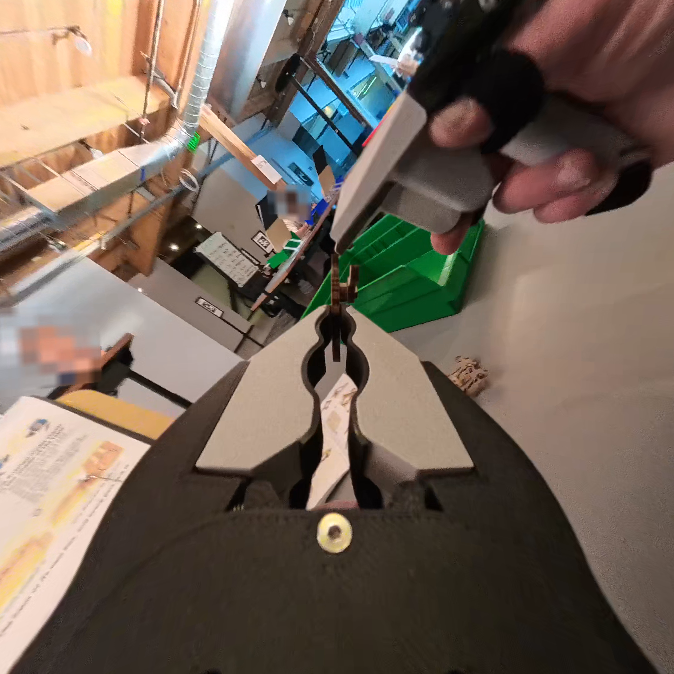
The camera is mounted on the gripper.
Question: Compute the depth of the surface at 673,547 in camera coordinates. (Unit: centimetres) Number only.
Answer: 13.1

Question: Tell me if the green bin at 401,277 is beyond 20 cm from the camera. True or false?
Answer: True.

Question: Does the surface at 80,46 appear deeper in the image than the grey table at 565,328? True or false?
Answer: True.

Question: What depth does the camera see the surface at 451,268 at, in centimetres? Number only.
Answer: 33.4

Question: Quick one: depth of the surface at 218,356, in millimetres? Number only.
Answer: 4842

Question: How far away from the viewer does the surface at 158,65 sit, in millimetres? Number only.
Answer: 3609

